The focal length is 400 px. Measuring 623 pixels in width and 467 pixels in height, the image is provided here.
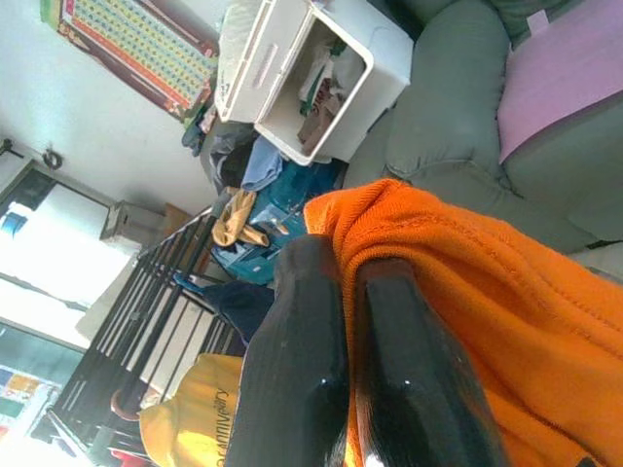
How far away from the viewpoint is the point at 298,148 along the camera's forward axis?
1.120m

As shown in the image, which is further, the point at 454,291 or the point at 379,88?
the point at 379,88

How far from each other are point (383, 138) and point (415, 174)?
163 mm

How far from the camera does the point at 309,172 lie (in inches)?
45.15

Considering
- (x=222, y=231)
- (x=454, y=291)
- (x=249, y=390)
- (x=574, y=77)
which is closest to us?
(x=249, y=390)

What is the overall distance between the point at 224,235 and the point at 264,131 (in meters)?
0.375

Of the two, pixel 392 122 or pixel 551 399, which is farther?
pixel 392 122

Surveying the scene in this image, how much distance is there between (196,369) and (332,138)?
676 mm

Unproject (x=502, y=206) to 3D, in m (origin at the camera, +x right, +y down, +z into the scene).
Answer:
(0.410, -0.054, 0.856)

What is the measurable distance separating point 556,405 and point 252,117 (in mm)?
1112

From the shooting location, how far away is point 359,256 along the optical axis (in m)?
0.085

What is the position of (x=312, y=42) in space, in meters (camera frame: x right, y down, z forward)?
(-0.003, -0.524, 1.091)

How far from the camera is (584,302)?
9.9cm

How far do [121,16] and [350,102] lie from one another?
1.206m

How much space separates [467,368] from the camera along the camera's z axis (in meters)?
0.063

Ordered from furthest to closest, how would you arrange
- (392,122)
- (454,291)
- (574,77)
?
(392,122) → (574,77) → (454,291)

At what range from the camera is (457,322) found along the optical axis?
0.094 metres

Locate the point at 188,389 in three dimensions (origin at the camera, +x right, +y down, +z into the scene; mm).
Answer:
(-250, 314, 783)

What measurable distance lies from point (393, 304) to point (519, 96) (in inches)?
34.57

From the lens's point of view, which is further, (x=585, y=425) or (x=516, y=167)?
(x=516, y=167)

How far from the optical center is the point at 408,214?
0.087 metres

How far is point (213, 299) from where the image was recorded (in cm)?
79.1

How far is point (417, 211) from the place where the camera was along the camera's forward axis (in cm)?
8.8
